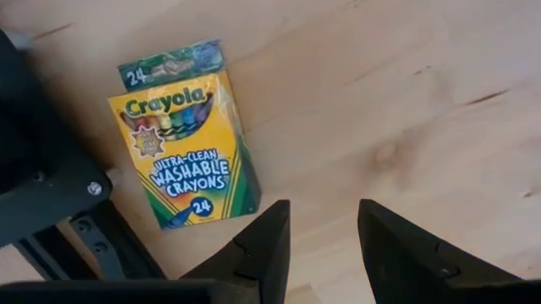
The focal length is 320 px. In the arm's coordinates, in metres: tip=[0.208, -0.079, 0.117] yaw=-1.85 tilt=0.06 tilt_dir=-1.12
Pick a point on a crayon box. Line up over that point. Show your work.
Crayon box: pixel (183, 148)
Spot straight below the gripper: (299, 133)
Offset right in the picture ≈ -0.074 m
Offset up in the picture ≈ -0.002 m
Picture right, in the arm's axes = (cos(yaw), sin(yaw)) = (cos(-1.85), sin(-1.85)) = (-0.276, -0.961)
Picture up, in the arm's axes = (-sin(yaw), cos(yaw)) = (0.961, -0.276)
Move = offset right · picture right + offset up · picture up = -0.074 · (-0.276, -0.961) + (-0.002) · (0.961, -0.276) = (0.019, 0.072) m
Target = tip + move = (0.208, -0.079) + (0.019, 0.072) = (0.227, -0.007) m
Length of the move = √(0.019² + 0.072²) = 0.074 m
Lined up before moving (within 0.02 m)? 0.074 ≥ 0.02, so no
